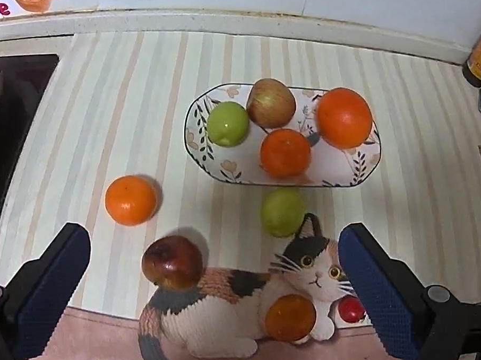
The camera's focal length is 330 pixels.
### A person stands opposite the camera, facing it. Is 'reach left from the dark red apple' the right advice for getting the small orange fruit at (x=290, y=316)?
Yes

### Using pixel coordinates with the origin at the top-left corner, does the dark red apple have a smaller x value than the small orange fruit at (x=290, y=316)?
Yes

